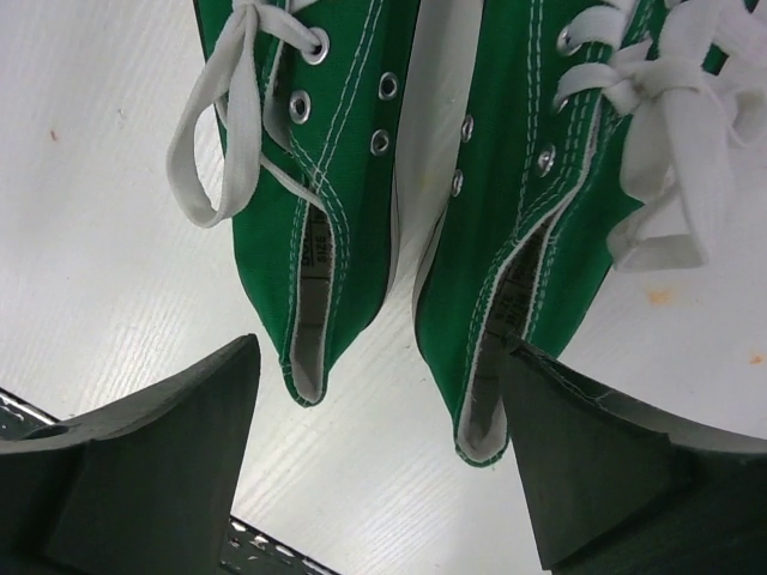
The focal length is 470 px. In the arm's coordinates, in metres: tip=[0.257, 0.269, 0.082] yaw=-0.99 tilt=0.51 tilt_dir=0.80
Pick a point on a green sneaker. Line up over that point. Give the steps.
Green sneaker: pixel (531, 230)
Going straight down, the gripper lands at: (390, 289)
Offset right in the picture ≈ 0.044 m
Offset up in the picture ≈ 0.038 m
Picture right, in the arm's axes = (cos(yaw), sin(yaw)) = (cos(-0.99), sin(-0.99)) = (0.549, -0.836)
Picture up, in the arm's axes = (-sin(yaw), cos(yaw)) = (0.836, 0.549)
Move = offset right * picture right + offset up * picture up = 0.044 * (0.549, -0.836) + 0.038 * (0.836, 0.549) = (0.056, -0.016) m
Target = tip + move = (0.257, 0.269) + (0.056, -0.016) = (0.313, 0.253) m
Distance to move = sqrt(0.056^2 + (-0.016)^2) = 0.058 m
Lined up to begin with (within 0.02 m)? 0.058 >= 0.02, so no
